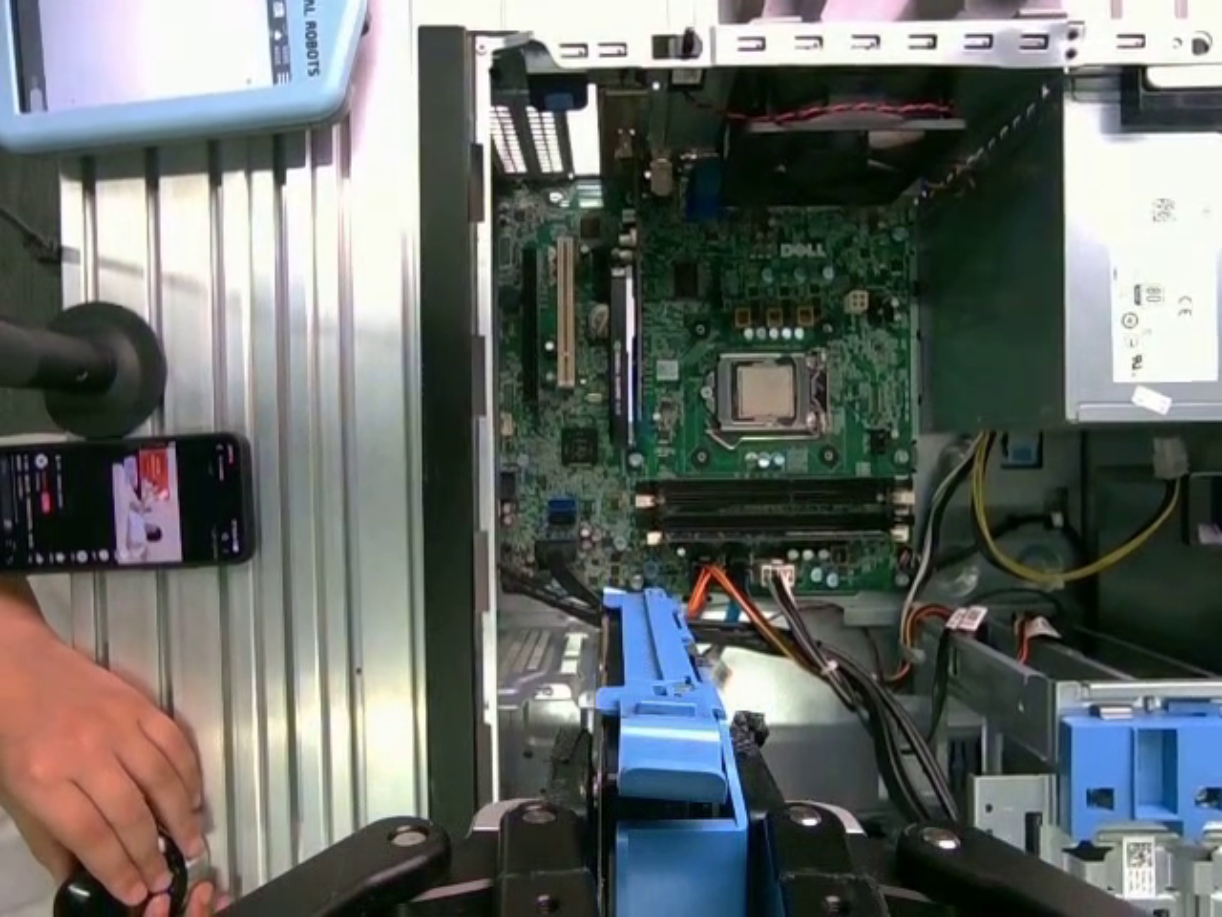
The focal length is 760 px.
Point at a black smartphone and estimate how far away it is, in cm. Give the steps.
Location: (167, 501)
Edge pixels: (122, 439), (128, 567)
Span in pixels = √((128 - 122)² + (567 - 439)²) = 128 px
Physical span ≈ 7.7 cm
Depth = focal length × physical span / span in pixels = 760 × 7.7 / 128 = 45.7 cm
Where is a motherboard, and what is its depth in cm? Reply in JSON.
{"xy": [707, 373], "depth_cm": 44.4}
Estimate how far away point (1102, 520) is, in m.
0.436
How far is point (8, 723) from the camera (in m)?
0.408
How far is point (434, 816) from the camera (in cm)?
29.0
